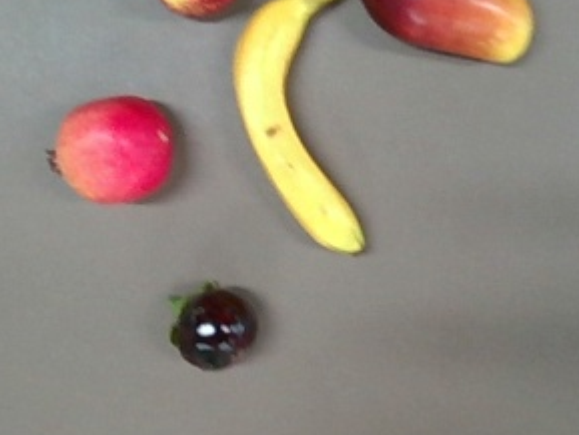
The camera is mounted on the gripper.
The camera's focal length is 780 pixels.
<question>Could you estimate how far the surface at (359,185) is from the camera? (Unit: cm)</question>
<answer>57.5 cm</answer>
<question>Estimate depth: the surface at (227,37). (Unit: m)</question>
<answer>0.570 m</answer>
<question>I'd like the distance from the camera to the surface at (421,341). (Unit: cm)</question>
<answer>58.6 cm</answer>
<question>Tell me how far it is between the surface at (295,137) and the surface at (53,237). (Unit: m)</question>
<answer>0.205 m</answer>
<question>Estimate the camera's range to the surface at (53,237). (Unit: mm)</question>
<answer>599 mm</answer>
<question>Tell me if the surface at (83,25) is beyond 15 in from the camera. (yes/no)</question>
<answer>yes</answer>
